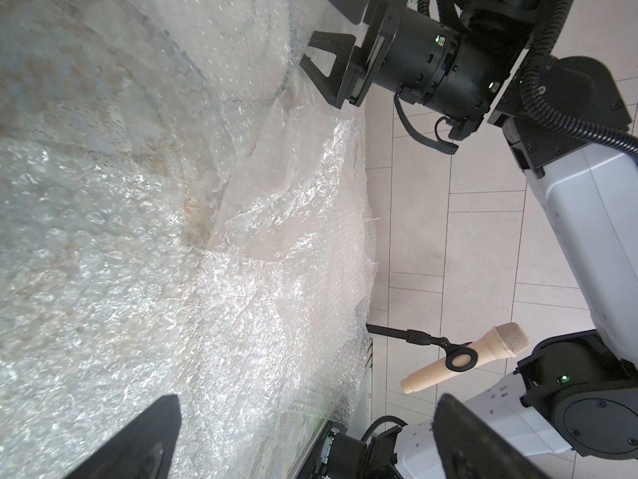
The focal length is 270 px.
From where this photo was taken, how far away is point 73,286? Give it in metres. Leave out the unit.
0.128
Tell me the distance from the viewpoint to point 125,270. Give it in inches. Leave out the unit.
5.9
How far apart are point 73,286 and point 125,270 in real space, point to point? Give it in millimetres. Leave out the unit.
24
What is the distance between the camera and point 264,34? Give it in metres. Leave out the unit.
0.245
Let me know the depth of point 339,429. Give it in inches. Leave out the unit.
17.5
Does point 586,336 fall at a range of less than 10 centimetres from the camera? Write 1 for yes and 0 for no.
0
